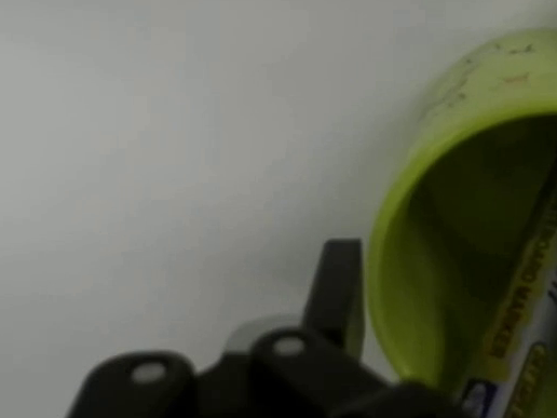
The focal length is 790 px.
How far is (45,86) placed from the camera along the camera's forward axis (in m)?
0.29

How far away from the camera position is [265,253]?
0.29 meters

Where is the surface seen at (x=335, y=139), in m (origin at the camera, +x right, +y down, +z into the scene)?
(0.019, -0.024, 0.270)

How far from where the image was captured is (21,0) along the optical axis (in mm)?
280

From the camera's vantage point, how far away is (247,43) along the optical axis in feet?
0.87

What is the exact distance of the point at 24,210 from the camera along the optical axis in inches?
12.32

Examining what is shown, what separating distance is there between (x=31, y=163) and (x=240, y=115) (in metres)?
0.08

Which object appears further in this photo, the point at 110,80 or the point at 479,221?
the point at 110,80

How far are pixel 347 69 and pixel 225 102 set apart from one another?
0.04 m

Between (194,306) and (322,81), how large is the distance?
102mm

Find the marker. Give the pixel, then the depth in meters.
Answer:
(549, 271), 0.191 meters

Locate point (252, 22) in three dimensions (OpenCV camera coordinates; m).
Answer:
(-0.008, -0.061, 0.262)

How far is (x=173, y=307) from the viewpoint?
1.030 ft

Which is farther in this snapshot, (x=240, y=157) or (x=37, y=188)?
(x=37, y=188)

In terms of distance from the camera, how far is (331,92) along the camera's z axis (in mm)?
264

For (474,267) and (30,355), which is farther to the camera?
(30,355)

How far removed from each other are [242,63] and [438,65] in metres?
0.07

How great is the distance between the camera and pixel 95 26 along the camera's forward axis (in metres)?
0.28
